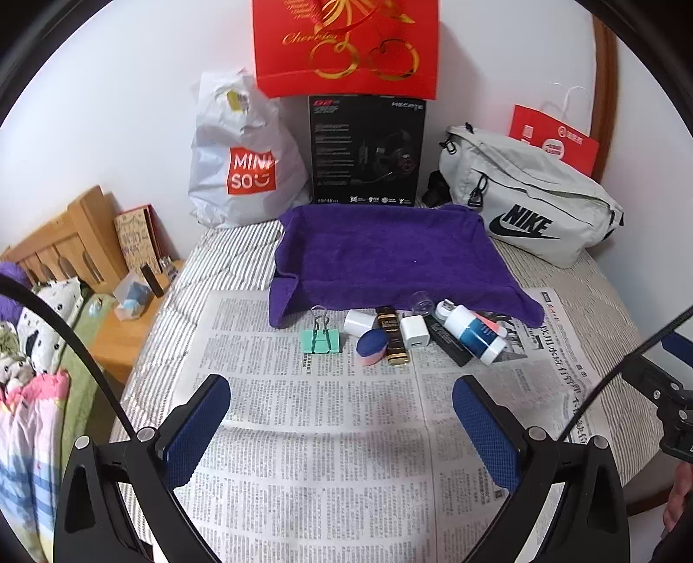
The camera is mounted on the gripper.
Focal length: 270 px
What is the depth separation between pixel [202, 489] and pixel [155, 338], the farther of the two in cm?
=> 12.4 centimetres.
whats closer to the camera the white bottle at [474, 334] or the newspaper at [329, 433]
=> The newspaper.
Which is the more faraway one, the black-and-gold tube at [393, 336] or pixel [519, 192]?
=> Pixel [519, 192].
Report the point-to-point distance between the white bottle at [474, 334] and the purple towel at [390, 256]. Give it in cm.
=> 18.5 centimetres.
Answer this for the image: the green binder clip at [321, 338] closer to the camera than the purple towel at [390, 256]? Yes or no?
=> Yes.
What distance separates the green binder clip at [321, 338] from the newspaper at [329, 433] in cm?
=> 10.4 centimetres.
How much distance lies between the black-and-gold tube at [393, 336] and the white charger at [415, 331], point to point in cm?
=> 2.6 centimetres.
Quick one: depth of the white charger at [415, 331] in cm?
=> 28.0 centimetres.
